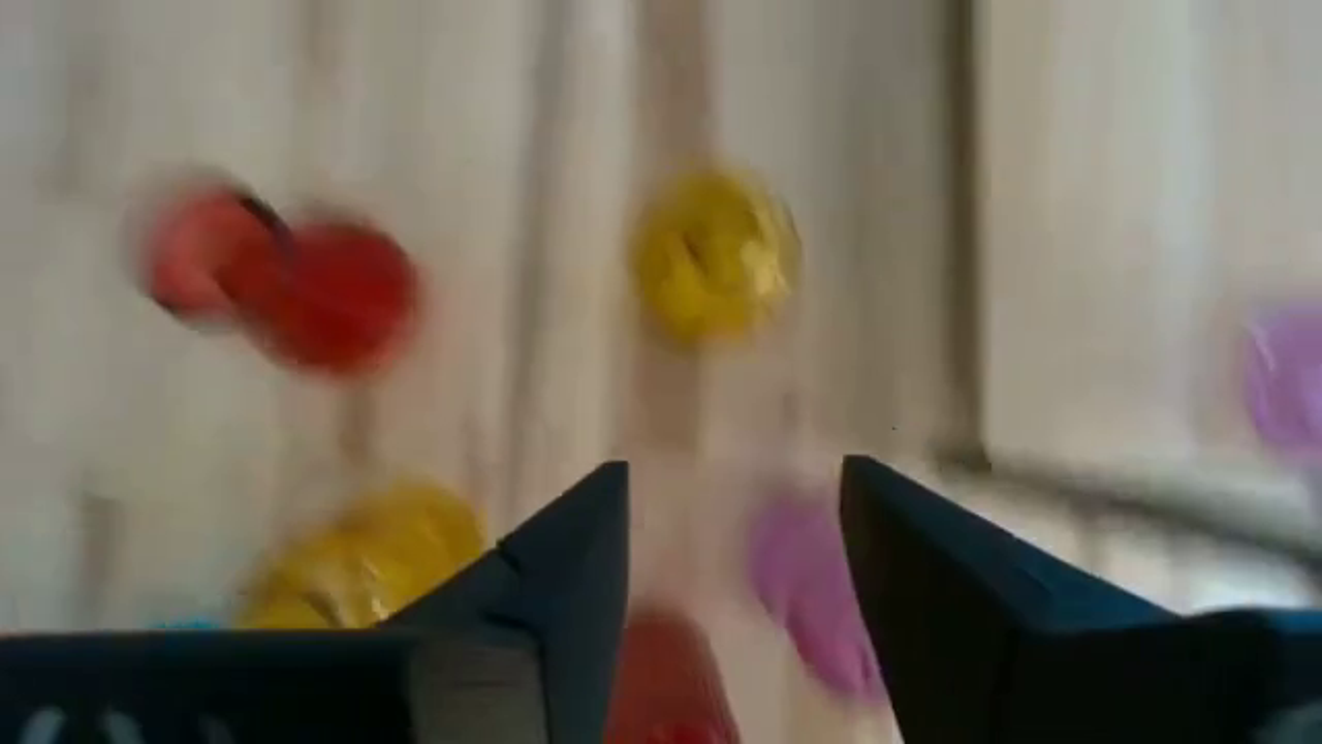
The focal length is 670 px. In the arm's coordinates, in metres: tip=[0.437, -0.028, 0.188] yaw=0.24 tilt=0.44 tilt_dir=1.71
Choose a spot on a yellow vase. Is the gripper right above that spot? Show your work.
Yellow vase: at (713, 240)
Spot straight below the gripper: (678, 445)
Gap right in the image ~ 0.006 m
Gap up in the image ~ 0.067 m
Image right, in the arm's axes = (cos(yaw), sin(yaw)) = (cos(0.24), sin(0.24)) = (0.971, 0.238)
Image up, in the arm's axes = (-sin(yaw), cos(yaw)) = (-0.238, 0.971)
Move = gap right * image right + gap up * image up = 0.006 * (0.971, 0.238) + 0.067 * (-0.238, 0.971) = (-0.010, 0.066) m
Target = tip + move = (0.437, -0.028) + (-0.010, 0.066) = (0.427, 0.038) m
Distance to move = sqrt((-0.010)**2 + 0.066**2) = 0.067 m
Lined up (within 0.02 m)? 0.067 >= 0.02, so no
